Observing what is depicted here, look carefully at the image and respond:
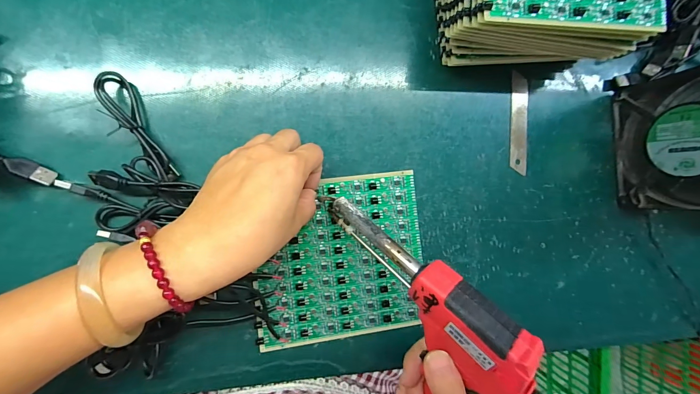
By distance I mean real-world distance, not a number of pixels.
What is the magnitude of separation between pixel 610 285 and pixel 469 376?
0.759ft

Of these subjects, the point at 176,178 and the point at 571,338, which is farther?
the point at 571,338

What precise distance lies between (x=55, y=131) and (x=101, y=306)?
0.177 metres

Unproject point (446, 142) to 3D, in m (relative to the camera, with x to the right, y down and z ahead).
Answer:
(0.091, -0.052, 0.312)

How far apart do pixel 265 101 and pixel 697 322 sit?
1.641 feet

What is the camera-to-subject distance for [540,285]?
331 mm

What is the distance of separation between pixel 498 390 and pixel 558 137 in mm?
250

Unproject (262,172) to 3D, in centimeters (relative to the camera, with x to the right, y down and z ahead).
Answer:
(-5.7, -1.7, 21.0)

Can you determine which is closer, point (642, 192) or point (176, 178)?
point (176, 178)

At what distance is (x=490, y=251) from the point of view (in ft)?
1.053

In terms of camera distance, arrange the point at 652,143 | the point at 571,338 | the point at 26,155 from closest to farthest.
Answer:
1. the point at 26,155
2. the point at 652,143
3. the point at 571,338

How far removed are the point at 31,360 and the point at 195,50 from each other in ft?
0.774

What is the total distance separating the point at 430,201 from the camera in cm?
31.0

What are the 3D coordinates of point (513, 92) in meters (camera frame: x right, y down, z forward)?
(0.162, -0.104, 0.326)

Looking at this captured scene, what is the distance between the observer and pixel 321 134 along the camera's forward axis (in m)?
0.291

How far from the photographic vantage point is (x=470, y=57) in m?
0.296

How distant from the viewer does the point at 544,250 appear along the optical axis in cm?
33.2

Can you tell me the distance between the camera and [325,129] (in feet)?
0.957

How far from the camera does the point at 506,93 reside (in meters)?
0.324

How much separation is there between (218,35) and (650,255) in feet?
1.573

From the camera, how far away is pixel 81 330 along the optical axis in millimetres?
164

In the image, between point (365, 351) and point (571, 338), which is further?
point (571, 338)

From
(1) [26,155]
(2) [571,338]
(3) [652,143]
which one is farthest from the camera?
(2) [571,338]
